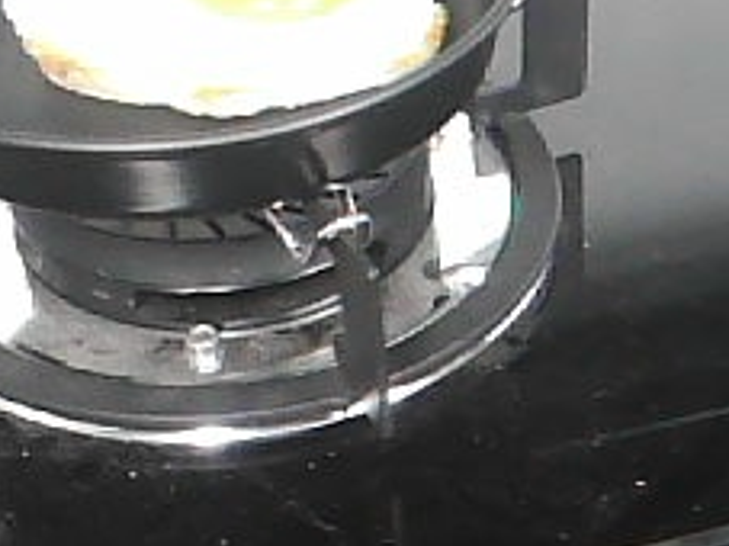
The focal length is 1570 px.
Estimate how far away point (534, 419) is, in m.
0.380
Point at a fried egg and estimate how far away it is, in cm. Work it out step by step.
Pixel: (191, 8)
Edge pixels: (4, 11), (444, 11)
Size in pixels = 444 - 4 = 440 px
True size ~ 10.4 cm
Distance from the camera = focal length * true size / size in pixels = 1570 * 10.4 / 440 = 37.1 cm
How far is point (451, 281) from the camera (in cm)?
40.5
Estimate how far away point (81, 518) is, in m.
0.355
